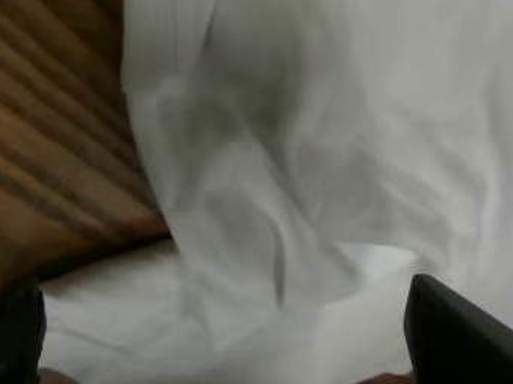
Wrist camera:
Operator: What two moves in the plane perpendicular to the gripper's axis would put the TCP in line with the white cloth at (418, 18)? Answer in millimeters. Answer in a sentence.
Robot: It's 51 mm right and 40 mm up in the gripper's frame.
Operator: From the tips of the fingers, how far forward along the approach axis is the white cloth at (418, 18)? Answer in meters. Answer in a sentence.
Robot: The gripper's remaining advance to be level with the white cloth at (418, 18) is 0.059 m.
